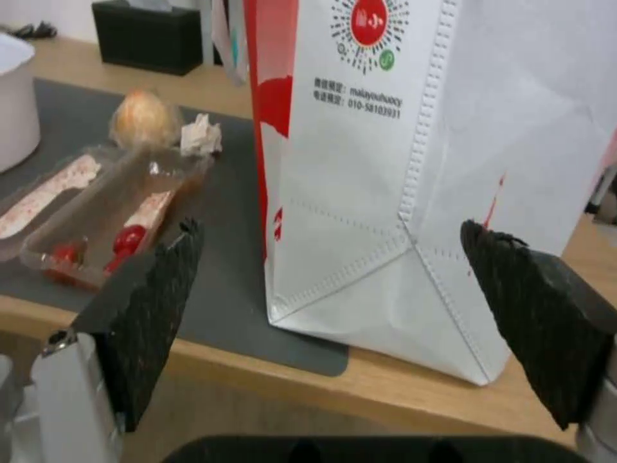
(1) Could you check which is nearer to the camera, the point at 134,202 or the point at 466,375? Answer in JSON.
Solution: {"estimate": "point at 466,375"}
(2) Looking at this photo, is the point at 89,395 farther from the camera than the point at 268,232? Answer in JSON.
Solution: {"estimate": false}
(3) Tell me which of the point at 245,174 and the point at 415,186 sits nearer to the lens. Answer in JSON.
Solution: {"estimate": "point at 415,186"}
(4) Now find how far the point at 89,395 is from the point at 245,174. Use m. Answer in JSON.
Solution: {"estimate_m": 0.417}
(5) How far is the point at 466,375 located from the point at 415,186? Use m. Answer in JSON.
Solution: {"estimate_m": 0.143}
